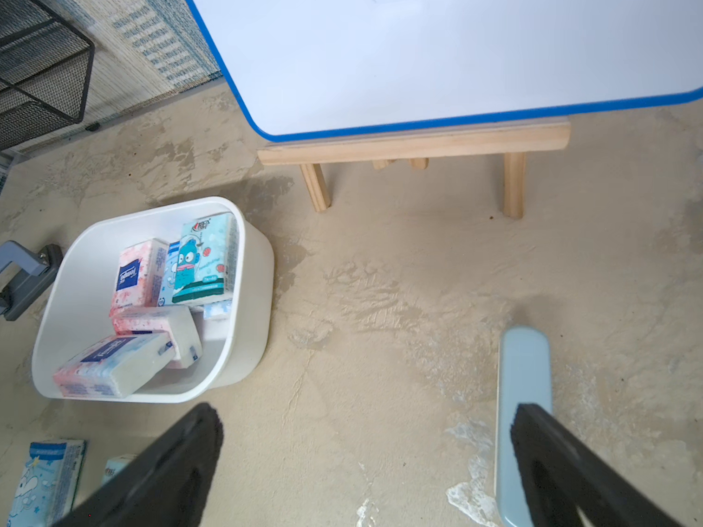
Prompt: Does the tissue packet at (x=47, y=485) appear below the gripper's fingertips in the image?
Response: yes

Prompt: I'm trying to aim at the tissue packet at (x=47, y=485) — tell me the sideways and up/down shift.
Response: left by 12.4 inches and down by 9.7 inches

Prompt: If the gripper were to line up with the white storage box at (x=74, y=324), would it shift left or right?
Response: left

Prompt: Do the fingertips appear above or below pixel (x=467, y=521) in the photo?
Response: above

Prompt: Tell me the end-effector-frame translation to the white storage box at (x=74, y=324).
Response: left by 12.4 inches, down by 5.3 inches and forward by 7.9 inches

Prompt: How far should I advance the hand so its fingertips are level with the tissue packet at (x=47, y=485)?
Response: 4.4 inches

